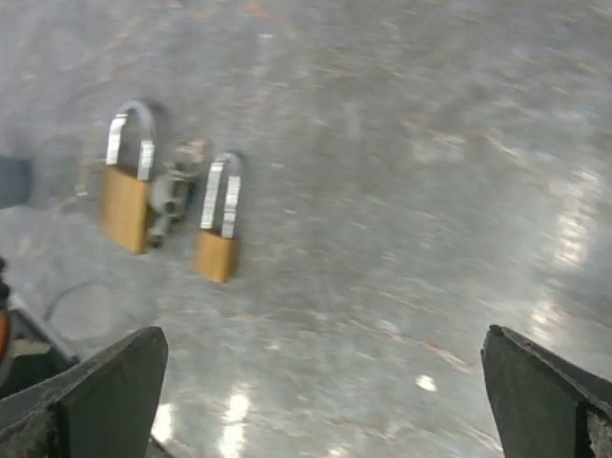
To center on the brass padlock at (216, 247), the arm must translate left.
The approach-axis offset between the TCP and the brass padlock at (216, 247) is 0.136 metres.
